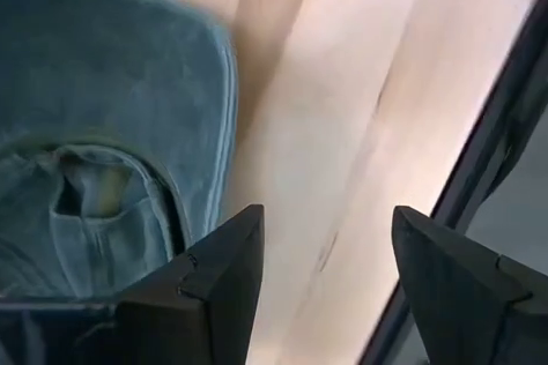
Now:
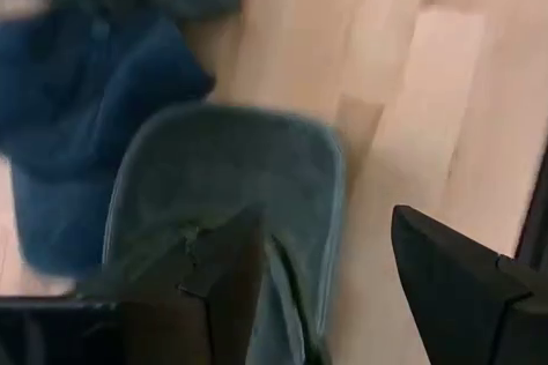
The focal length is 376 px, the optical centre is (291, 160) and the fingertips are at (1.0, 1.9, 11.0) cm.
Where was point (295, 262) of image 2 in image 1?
[177, 205]
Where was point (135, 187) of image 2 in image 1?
out of view
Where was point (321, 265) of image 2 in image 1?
[205, 217]
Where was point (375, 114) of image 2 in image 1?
[291, 5]
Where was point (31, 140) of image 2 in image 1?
out of view
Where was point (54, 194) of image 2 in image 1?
out of view
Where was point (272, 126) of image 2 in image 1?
[145, 16]
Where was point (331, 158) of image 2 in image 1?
[221, 74]
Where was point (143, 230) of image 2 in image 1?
out of view
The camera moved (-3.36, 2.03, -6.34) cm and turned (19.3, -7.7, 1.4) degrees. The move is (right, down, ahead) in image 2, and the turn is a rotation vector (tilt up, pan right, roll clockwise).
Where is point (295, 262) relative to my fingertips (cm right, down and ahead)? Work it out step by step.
Same point in image 1: (177, 205)
Lens distortion: small
Without the rotation = (177, 205) rotated by (-19.3, 7.7, -1.4) degrees = (225, 343)
Disparity in y = 343 − 262 = 81 px
Pixels from centre = 343 − 160 = 183 px
Depth = (focal length × move down − pixels from centre × move ahead) ÷ disparity = (376 × 2.03 − 183 × (-6.34)) ÷ 81 = (763.28 − (-1160.22)) ÷ 81 = 1923.5 ÷ 81 = 23.7 cm
Right of the camera = (x − centre x) × depth ÷ focal length = (295 − 291) × 23.7 ÷ 376 = 0.3 cm
Down from the camera = (y − centre y) × depth ÷ focal length = (262 − 160) × 23.7 ÷ 376 = 6.4 cm
Offset = (right, down, depth) − fingertips = (0.3, 6.4, 23.7) − (1.0, 1.9, 11.0) = (-0.7, 4.5, 12.7) cm
Would closing now pinch that exact spot? no
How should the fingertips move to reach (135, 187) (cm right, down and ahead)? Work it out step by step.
Same point in image 1: out of view, so can't triangulate
Depth by eye ≈ 26.9 cm
Right of the camera = (x − centre x) × depth ÷ focal length = (135 − 291) × 26.9 ÷ 376 = -11.2 cm
Down from the camera = (y − centre y) × depth ÷ focal length = (187 − 160) × 26.9 ÷ 376 = 1.9 cm
Offset = (right, down, depth) − fingertips = (-11.2, 1.9, 26.9) − (1.0, 1.9, 11.0) = (-12.2, 0.0, 15.9) cm
Would closing now pinch that exact spot? no
